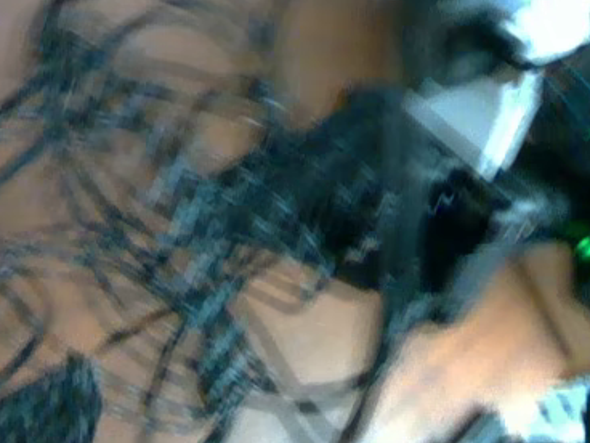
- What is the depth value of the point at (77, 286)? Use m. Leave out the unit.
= 0.410
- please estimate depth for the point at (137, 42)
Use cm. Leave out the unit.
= 56.3
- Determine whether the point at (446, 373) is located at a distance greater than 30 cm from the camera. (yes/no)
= yes
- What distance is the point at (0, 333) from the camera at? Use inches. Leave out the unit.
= 14.4
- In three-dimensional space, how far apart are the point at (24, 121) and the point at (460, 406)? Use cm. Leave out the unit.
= 56.3
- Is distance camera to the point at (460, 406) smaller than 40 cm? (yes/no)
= no
